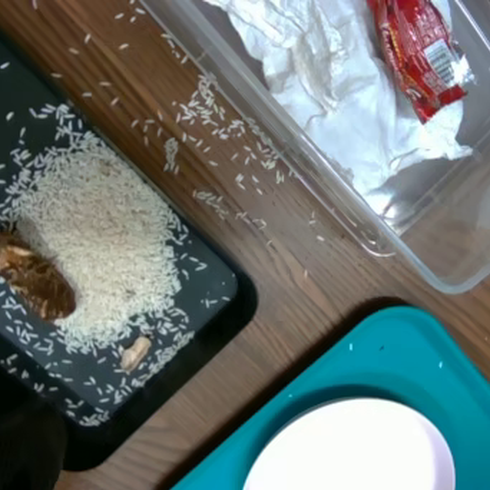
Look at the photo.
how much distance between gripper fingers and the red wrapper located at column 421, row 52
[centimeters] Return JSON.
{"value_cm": 30.2}
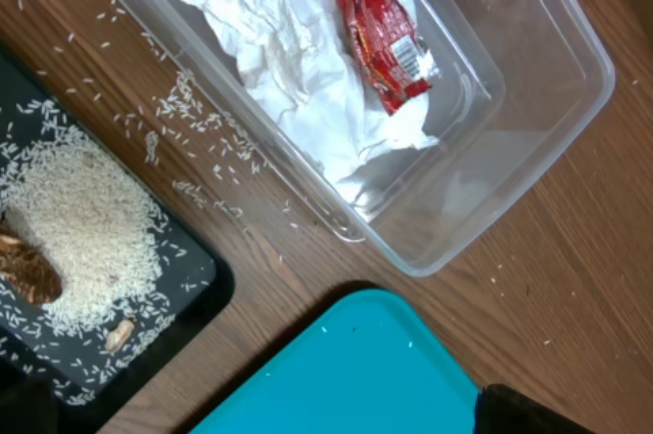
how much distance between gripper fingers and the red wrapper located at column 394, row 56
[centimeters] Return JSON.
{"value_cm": 29.2}
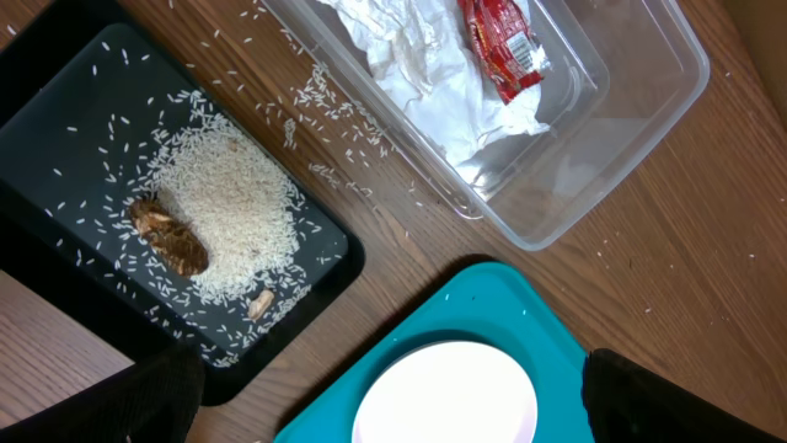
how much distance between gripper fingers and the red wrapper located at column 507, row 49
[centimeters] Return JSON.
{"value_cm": 29.0}
